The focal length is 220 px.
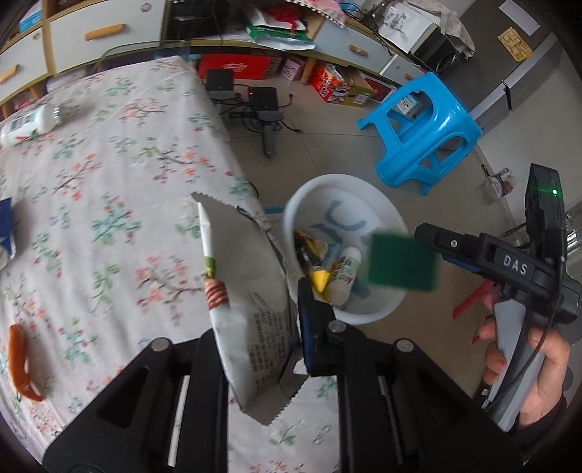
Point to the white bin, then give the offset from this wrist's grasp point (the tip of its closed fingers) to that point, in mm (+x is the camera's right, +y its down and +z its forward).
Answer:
(309, 189), offset (32, -81, 129)

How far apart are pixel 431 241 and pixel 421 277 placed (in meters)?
0.031

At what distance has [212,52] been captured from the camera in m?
0.607

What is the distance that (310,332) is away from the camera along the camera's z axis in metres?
0.076

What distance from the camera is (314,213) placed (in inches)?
14.10

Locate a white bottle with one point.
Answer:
(28, 123)

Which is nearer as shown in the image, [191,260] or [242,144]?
[191,260]

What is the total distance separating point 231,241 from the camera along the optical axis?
82 mm

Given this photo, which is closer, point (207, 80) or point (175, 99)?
point (175, 99)

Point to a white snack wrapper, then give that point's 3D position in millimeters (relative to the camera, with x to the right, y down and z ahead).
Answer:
[247, 298], at (-12, 23, 72)

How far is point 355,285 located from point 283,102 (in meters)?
0.760

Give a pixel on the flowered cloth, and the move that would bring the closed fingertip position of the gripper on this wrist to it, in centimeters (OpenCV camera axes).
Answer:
[108,181], offset (-16.1, -7.9, 2.8)

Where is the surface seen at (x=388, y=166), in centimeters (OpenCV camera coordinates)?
(42.5, -25.1, 80.3)

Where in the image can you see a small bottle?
[346,276]

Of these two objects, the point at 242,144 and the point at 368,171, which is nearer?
the point at 242,144

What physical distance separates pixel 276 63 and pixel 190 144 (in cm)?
89.1

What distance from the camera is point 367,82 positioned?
39.29 inches

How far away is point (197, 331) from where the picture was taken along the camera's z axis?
0.147 meters

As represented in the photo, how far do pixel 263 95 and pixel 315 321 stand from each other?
658mm

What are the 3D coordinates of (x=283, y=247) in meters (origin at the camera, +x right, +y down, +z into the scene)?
(0.001, 0.019, 0.219)

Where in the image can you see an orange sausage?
(20, 360)

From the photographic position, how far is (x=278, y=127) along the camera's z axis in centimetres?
72.8

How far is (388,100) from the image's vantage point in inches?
30.61
